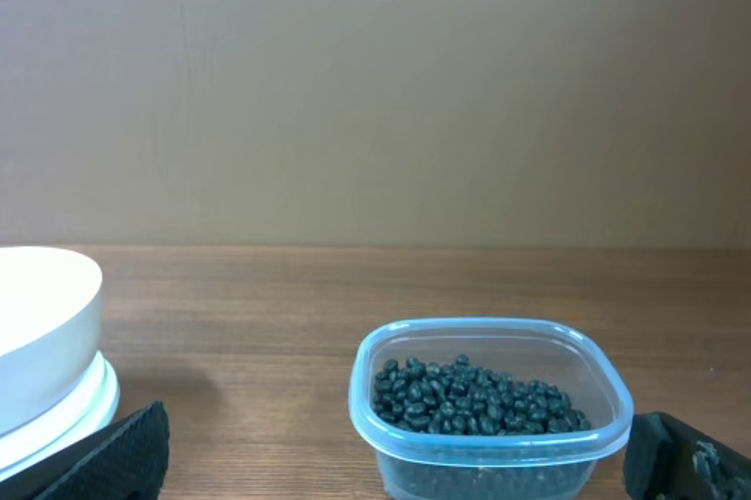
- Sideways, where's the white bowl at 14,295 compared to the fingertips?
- Roughly 30 cm left for the white bowl at 14,295.
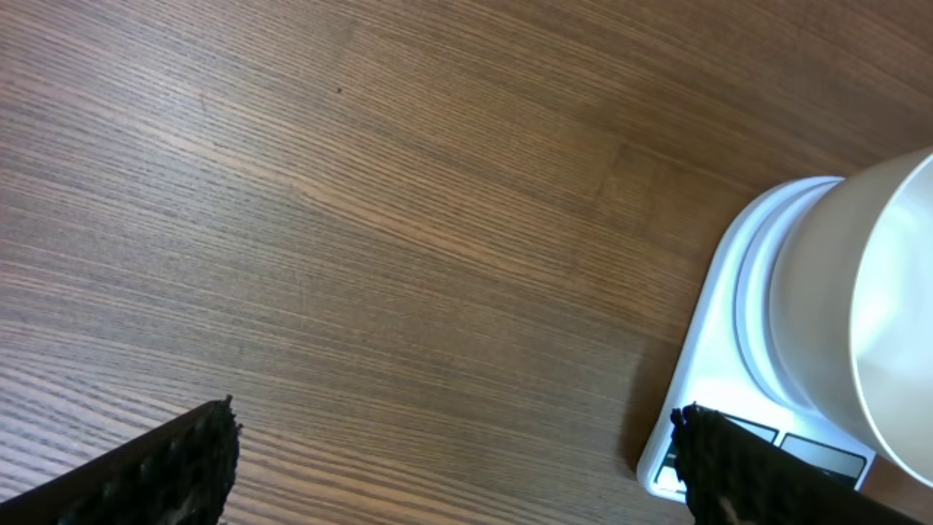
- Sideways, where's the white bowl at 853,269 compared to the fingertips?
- Roughly 16 cm right for the white bowl.
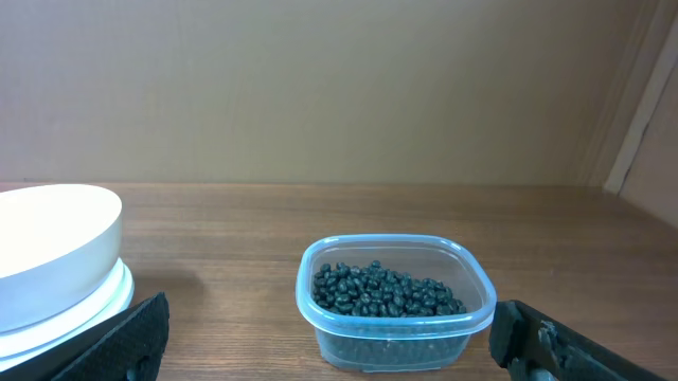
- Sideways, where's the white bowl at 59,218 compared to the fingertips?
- Roughly 30 cm left for the white bowl at 59,218.
